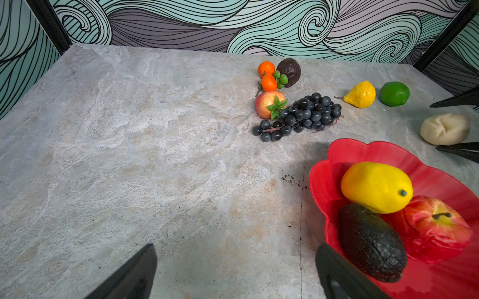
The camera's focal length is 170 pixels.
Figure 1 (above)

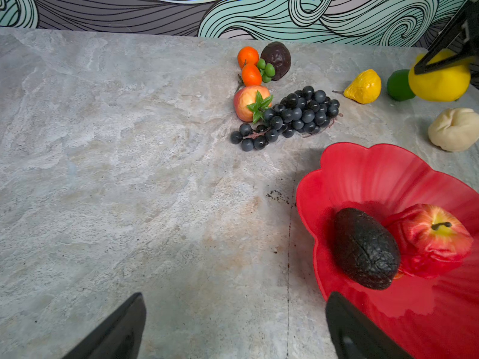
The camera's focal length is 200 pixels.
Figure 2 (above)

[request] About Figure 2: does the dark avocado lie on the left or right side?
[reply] Right.
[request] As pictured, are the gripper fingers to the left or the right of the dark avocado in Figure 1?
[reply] Left.
